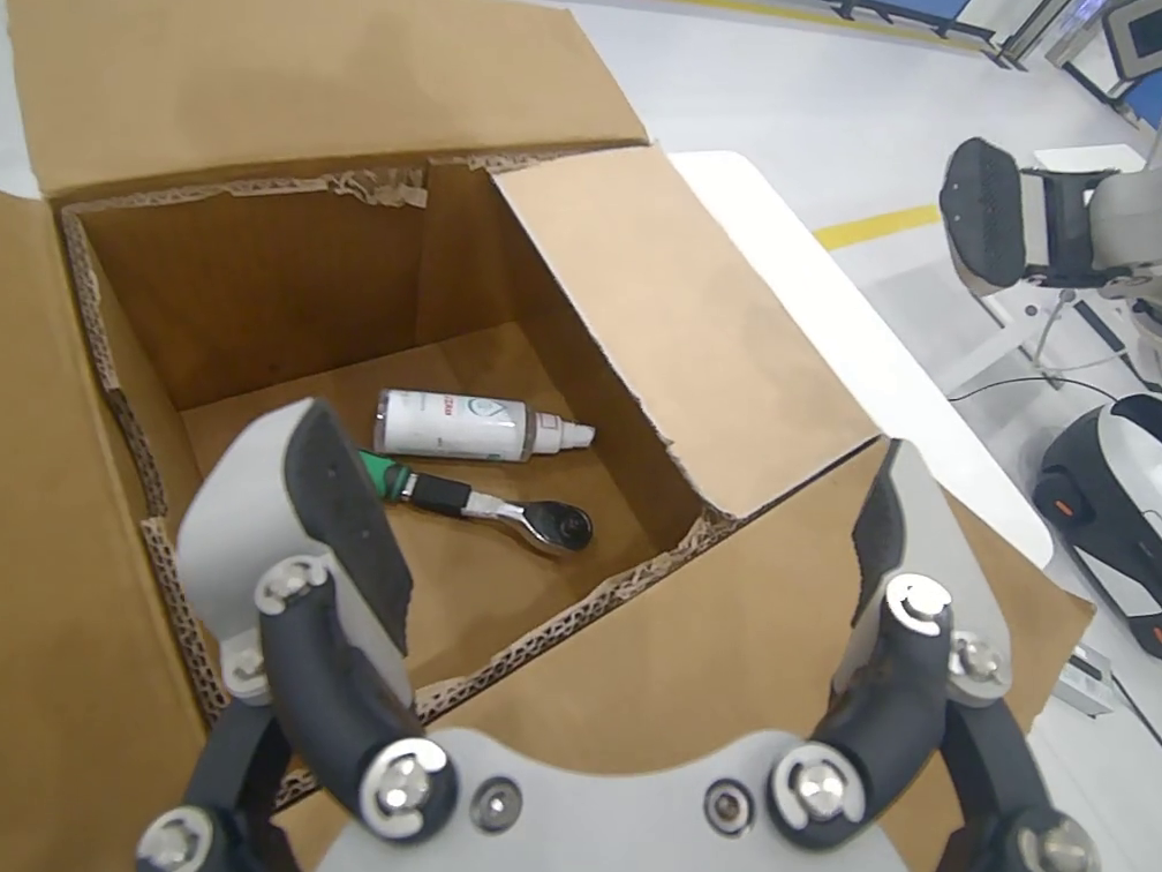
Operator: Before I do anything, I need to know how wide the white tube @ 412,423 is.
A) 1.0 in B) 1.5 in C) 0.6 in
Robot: B) 1.5 in
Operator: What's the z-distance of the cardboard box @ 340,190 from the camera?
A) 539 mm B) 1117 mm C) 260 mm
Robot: C) 260 mm
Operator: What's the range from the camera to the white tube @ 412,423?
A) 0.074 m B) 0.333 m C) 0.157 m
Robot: B) 0.333 m
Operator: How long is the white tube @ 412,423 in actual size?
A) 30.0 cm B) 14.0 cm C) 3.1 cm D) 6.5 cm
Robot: B) 14.0 cm
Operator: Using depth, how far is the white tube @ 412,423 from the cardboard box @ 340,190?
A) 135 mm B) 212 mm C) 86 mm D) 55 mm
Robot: A) 135 mm
